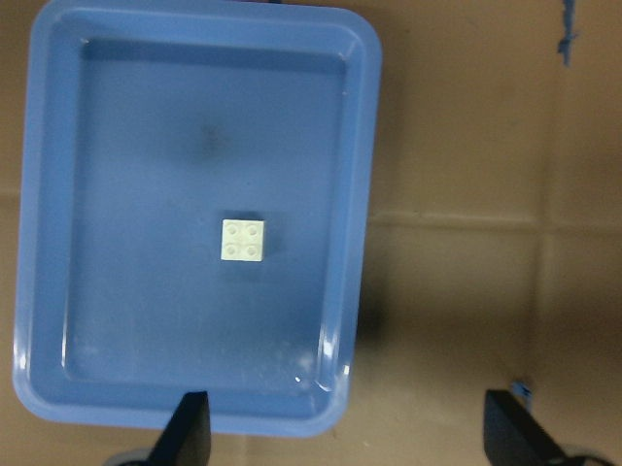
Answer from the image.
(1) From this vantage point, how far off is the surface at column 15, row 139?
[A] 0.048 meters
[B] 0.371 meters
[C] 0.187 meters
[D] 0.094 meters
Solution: B
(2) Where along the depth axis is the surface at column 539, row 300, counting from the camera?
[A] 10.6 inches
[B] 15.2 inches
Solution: B
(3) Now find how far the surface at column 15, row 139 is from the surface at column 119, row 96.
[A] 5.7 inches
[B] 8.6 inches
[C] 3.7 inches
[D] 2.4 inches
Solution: C
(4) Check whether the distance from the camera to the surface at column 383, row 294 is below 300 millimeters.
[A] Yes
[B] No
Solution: B
